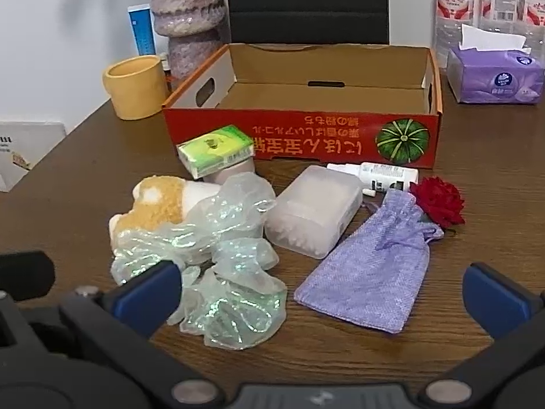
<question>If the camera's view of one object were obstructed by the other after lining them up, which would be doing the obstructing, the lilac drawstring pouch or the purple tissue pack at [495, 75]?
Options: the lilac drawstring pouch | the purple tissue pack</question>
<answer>the lilac drawstring pouch</answer>
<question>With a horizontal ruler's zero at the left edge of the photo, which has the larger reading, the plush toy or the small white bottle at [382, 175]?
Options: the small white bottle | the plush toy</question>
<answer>the small white bottle</answer>
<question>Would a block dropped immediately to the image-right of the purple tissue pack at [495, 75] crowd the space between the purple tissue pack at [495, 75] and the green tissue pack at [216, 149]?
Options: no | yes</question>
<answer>no</answer>
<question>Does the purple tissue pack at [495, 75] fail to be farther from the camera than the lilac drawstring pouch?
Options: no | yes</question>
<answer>no</answer>
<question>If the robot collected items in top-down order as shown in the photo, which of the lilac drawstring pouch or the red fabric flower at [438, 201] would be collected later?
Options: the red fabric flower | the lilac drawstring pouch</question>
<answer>the lilac drawstring pouch</answer>
